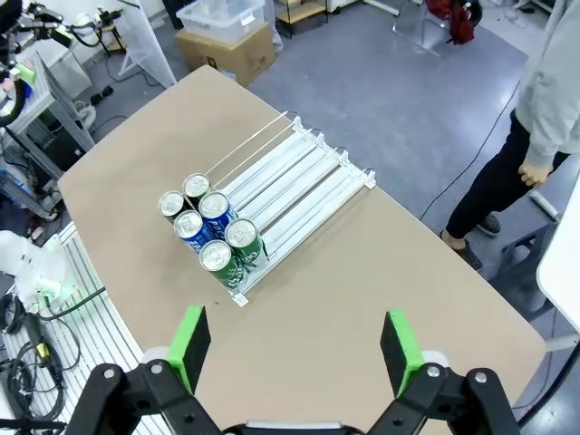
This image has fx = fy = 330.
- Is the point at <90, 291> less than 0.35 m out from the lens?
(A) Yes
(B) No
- (B)
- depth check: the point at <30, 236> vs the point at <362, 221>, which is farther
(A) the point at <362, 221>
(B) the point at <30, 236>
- (B)
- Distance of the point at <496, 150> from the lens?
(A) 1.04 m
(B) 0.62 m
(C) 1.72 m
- (C)
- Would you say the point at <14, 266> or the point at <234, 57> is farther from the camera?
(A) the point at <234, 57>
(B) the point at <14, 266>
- (A)
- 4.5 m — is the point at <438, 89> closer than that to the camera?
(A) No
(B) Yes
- (B)
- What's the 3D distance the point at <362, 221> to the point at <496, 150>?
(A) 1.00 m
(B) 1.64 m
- (B)
